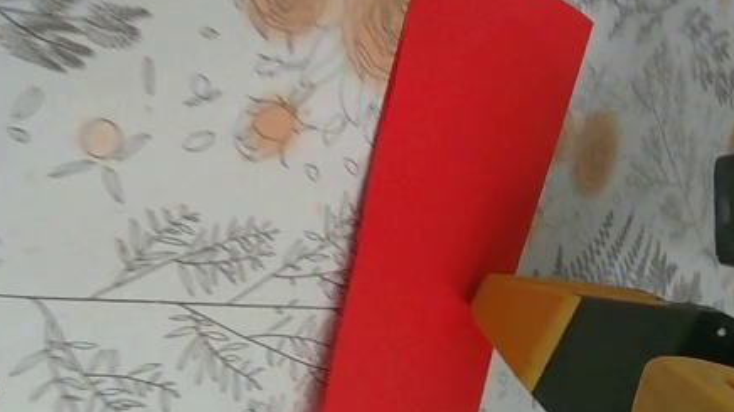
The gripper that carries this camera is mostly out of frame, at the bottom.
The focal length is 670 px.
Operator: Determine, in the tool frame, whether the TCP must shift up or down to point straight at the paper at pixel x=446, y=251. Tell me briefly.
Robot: The gripper should go down.
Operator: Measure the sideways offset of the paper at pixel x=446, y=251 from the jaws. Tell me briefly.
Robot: Approximately 2.0 inches right.
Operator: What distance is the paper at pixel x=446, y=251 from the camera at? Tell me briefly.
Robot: That's 9.4 inches.
